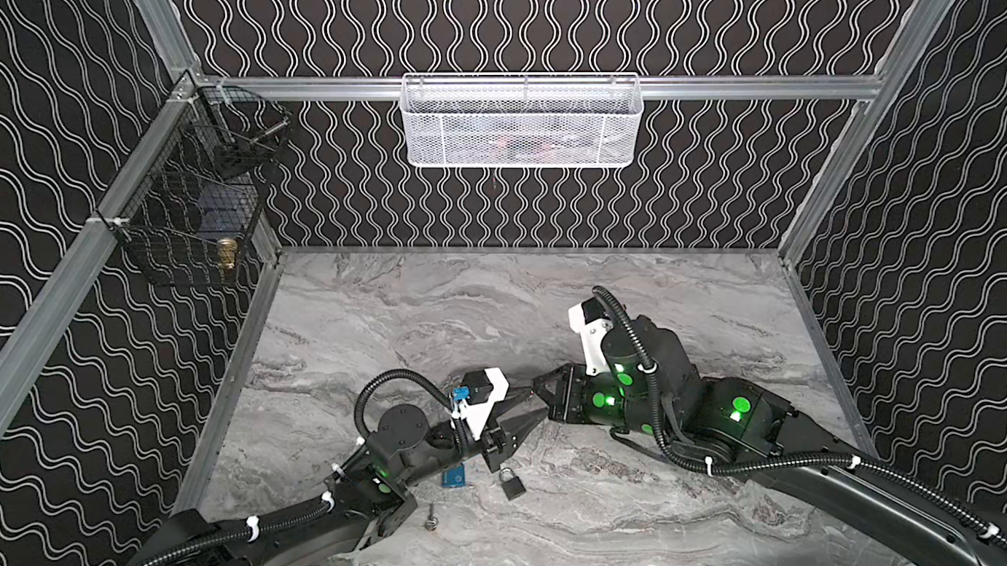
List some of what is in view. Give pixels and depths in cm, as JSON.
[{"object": "black wire mesh basket", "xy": [190, 200], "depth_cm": 95.6}, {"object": "brass padlock in basket", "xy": [226, 245], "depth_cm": 82.4}, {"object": "white wire mesh basket", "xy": [567, 126], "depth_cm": 96.2}, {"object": "aluminium horizontal back rail", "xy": [202, 86], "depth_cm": 92.2}]
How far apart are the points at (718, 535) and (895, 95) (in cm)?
79.8
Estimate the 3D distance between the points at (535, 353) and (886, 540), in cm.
67.1
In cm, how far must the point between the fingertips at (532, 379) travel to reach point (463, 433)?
10.9
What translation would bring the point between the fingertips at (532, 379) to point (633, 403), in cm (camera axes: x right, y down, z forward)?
8.8, 0.1, -16.6
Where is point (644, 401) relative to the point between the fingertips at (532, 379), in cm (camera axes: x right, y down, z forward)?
9.6, -0.2, -17.6
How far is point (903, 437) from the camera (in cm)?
90.5
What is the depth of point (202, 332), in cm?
100.2
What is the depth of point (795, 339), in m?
1.079
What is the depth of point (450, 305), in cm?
113.0
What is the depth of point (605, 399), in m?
0.575
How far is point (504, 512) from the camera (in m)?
0.868
